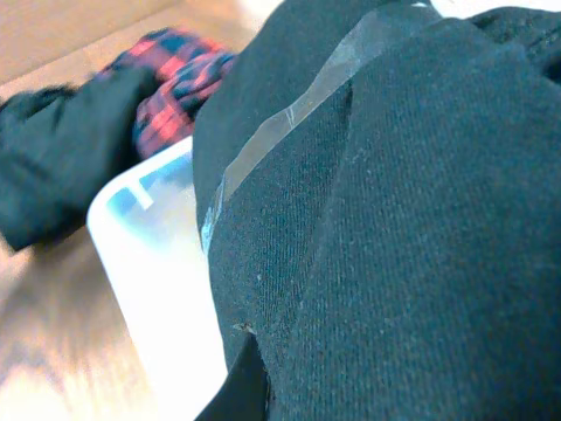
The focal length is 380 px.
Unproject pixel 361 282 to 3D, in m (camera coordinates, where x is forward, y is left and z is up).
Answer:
(0.063, -0.014, -0.012)

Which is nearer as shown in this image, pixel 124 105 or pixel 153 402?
pixel 153 402

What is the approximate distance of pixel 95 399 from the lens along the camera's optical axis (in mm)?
303

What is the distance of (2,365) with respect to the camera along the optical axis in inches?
13.47

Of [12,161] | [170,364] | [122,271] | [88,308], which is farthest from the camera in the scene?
[12,161]

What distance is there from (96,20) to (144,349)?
78.3 cm

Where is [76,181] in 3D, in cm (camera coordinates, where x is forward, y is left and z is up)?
(41.0, 21.3, 3.0)

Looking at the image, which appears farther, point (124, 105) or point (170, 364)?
point (124, 105)

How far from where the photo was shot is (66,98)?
487 mm

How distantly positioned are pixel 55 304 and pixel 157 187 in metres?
0.203

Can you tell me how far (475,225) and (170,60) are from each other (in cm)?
56.7

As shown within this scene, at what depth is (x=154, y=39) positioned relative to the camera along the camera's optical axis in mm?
587

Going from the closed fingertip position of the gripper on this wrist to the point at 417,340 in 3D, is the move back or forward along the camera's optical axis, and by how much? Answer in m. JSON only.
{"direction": "back", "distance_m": 0.040}

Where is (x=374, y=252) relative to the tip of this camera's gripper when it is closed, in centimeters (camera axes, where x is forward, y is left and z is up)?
(-3.1, -1.0, 2.7)

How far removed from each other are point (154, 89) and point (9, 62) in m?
0.446

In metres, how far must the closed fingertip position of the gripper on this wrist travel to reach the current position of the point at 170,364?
0.102

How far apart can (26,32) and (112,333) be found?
0.649 meters

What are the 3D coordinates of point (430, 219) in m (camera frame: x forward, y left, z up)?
(0.062, -0.025, -0.001)

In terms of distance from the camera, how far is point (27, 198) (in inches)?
16.20

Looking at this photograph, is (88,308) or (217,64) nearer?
(88,308)

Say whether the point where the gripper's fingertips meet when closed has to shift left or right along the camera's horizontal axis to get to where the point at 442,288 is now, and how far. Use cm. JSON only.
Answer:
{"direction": "right", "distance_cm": 1.9}

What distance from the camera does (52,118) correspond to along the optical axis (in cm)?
46.8

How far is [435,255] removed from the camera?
0.194ft

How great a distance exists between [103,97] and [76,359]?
0.929 ft

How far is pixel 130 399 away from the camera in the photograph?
0.296m

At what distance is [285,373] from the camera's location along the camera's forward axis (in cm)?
6.3

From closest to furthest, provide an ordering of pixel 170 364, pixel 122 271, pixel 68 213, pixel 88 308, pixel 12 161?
1. pixel 170 364
2. pixel 122 271
3. pixel 88 308
4. pixel 68 213
5. pixel 12 161
